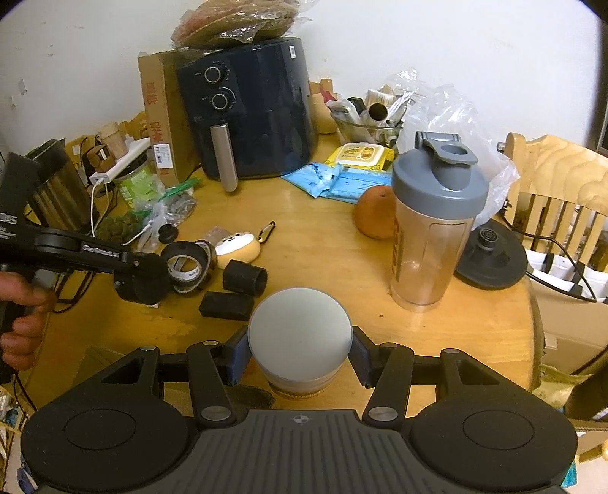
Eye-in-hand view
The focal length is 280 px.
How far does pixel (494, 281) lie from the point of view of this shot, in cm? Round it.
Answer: 32 centimetres
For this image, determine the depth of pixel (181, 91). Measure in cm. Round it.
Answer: 47 centimetres
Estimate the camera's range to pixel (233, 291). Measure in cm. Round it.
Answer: 37 centimetres
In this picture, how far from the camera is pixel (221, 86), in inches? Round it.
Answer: 17 inches
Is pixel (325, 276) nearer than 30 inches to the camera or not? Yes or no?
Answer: Yes
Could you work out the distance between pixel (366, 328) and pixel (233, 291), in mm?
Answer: 175 millimetres
